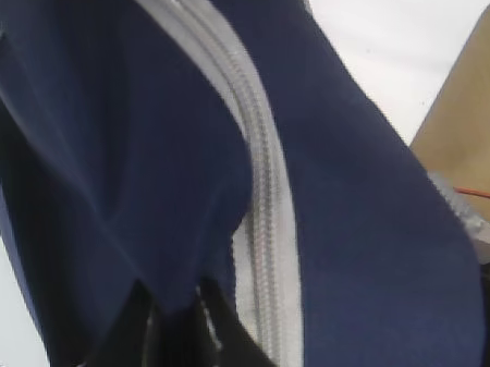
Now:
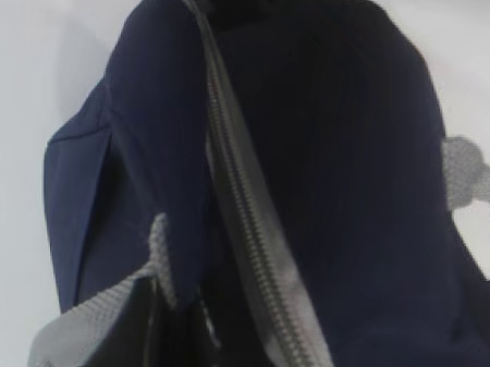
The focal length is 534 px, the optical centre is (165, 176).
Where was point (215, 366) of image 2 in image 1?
on the gripper
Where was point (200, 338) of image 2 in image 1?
on the gripper
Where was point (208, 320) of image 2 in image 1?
on the gripper
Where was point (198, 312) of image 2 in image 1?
on the gripper
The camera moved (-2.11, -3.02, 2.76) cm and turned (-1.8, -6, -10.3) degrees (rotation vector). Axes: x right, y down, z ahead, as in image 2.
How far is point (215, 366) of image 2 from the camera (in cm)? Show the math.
Match in image 1: it moves with the camera, so can't triangulate
Depth by eye: about 8.4 cm
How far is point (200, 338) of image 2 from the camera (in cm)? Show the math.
Match in image 1: it moves with the camera, so can't triangulate
Depth by eye: about 9.8 cm
